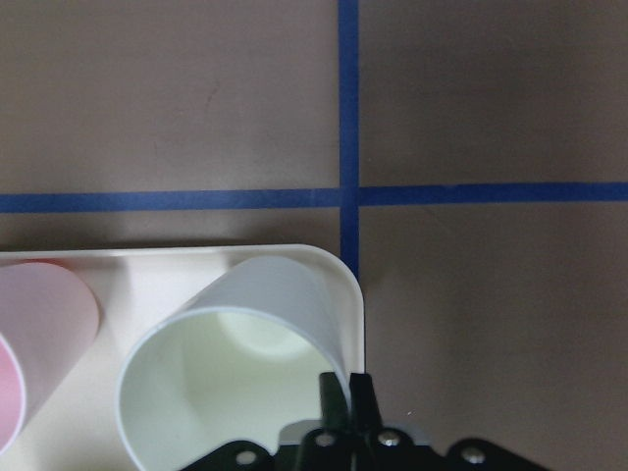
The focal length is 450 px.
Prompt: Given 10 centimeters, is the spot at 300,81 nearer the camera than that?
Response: Nope.

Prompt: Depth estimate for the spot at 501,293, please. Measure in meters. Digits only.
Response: 0.248

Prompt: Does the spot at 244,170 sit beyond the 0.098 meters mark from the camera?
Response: Yep.

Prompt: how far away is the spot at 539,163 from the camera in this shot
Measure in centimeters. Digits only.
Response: 23.5

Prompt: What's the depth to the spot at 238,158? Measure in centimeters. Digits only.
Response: 23.5

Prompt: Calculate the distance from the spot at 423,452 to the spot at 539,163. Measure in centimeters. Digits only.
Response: 17.9

